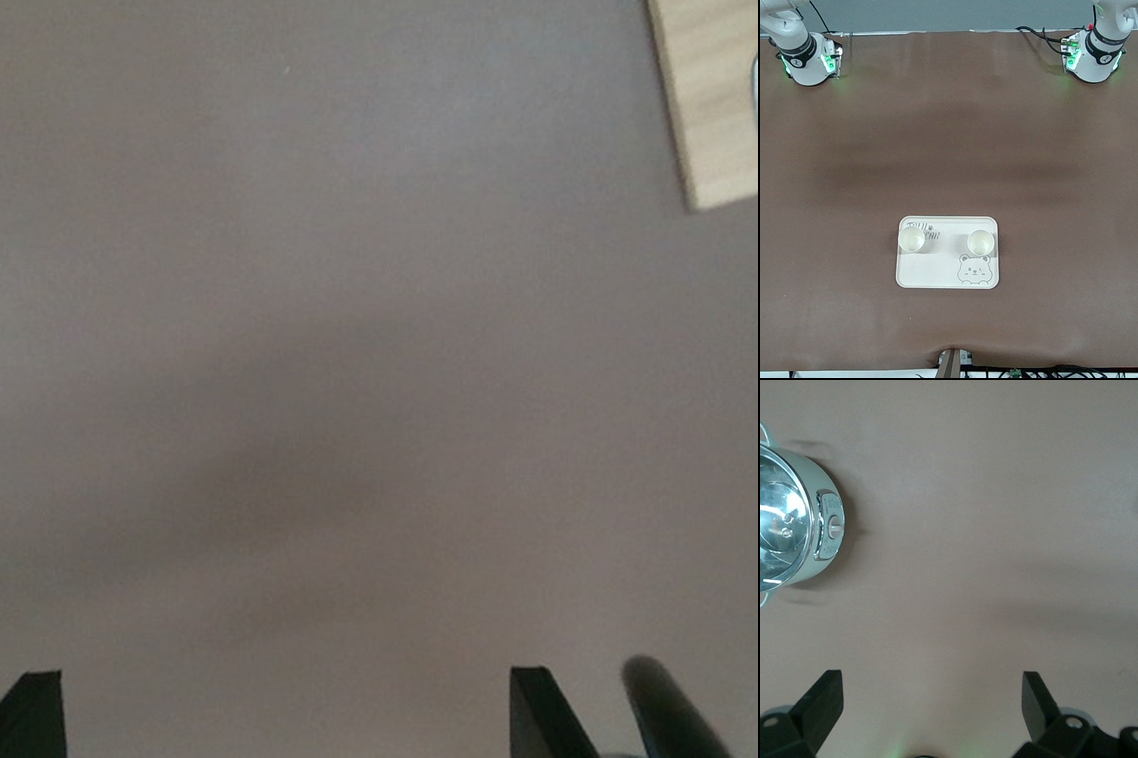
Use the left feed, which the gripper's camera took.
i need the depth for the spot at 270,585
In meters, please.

I'd estimate 0.591 meters.

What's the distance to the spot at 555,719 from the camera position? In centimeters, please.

It's about 12.4 centimeters away.

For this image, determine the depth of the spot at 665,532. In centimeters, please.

Looks like 58.6 centimeters.

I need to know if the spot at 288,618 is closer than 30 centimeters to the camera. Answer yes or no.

no

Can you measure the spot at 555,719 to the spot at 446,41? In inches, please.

Approximately 18.8 inches.

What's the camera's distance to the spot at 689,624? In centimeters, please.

About 60.3 centimeters.

